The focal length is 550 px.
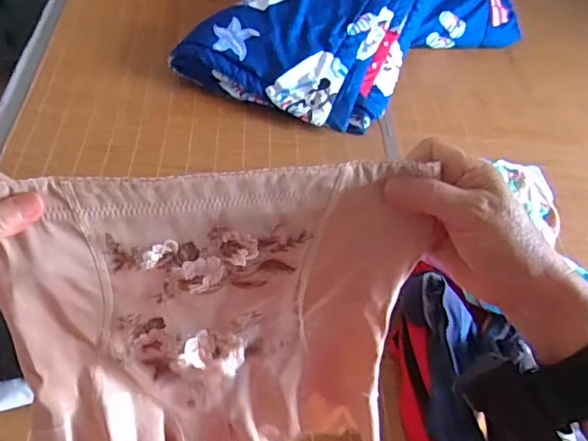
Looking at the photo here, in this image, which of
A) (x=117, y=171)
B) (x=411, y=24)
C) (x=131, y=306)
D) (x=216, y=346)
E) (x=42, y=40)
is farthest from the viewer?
(x=411, y=24)

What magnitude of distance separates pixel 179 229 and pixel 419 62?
1505 millimetres

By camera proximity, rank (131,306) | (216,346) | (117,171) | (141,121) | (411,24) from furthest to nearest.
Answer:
1. (411,24)
2. (141,121)
3. (117,171)
4. (216,346)
5. (131,306)

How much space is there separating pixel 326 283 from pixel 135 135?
0.98 m

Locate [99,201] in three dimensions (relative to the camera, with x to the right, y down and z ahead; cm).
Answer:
(-11.4, -1.1, 31.1)

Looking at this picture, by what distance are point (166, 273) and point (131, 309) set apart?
4.0 centimetres

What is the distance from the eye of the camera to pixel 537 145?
1.55 metres

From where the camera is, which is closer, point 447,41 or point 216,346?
point 216,346

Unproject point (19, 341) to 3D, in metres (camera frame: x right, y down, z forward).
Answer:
(-0.176, 0.077, 0.333)

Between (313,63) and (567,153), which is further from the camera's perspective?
(567,153)

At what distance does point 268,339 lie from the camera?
43.9cm

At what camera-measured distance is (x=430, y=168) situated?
1.178ft

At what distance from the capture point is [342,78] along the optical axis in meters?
1.34

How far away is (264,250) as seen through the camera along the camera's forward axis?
366 millimetres

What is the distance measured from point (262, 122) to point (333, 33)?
0.973 feet

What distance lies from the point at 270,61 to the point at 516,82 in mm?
813

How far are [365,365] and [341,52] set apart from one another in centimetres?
108.0

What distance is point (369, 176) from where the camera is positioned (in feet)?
1.17

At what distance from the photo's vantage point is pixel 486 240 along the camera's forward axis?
350 millimetres

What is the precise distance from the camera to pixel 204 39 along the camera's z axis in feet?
4.46

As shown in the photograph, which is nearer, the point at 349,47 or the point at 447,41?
the point at 349,47

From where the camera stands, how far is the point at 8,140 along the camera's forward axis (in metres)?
1.15

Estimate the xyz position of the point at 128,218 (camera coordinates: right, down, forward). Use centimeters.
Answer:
(-10.0, -0.1, 32.2)
